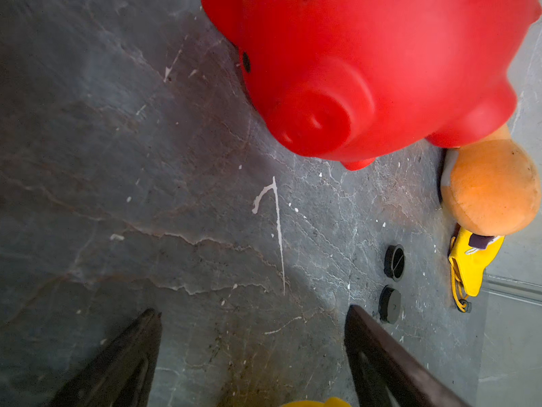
* **which farther the spot at (277, 328) vs the spot at (51, 154):** The spot at (277, 328).
* **distance from camera to the spot at (130, 352):** 7.0 cm.
* **the spot at (256, 241) to the spot at (101, 274) depth separation:** 4.9 cm.
* **distance camera to the spot at (179, 176):** 10.1 cm.
* **depth to the spot at (331, 360):** 18.4 cm.
